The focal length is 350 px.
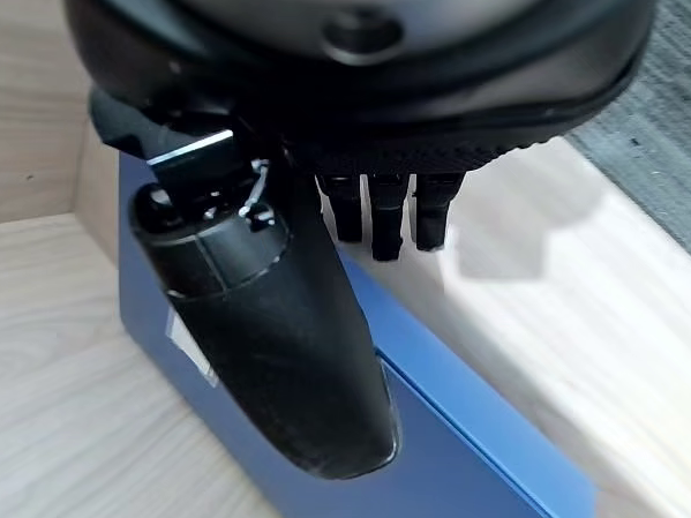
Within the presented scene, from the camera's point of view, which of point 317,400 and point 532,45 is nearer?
point 532,45

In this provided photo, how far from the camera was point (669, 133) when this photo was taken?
174 mm

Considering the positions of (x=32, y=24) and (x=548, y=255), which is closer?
(x=548, y=255)

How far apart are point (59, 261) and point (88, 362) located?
0.352ft

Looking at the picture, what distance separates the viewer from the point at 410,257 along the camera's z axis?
0.659 feet

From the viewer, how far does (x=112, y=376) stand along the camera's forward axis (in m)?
0.300

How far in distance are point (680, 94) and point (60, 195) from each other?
1.608 ft

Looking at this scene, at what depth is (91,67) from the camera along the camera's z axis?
49mm

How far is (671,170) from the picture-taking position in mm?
171

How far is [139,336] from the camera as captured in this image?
1.034ft

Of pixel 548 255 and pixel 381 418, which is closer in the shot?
pixel 381 418

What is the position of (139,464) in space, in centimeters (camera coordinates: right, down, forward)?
(-15.8, 15.8, 27.0)

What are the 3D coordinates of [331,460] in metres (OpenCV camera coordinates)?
(-0.003, 0.045, 0.078)

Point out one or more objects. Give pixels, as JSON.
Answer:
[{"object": "blue cover", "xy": [444, 435]}]

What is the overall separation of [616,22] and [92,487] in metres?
0.351

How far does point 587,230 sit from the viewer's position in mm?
156

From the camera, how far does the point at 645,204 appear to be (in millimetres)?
174

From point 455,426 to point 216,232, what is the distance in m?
0.107
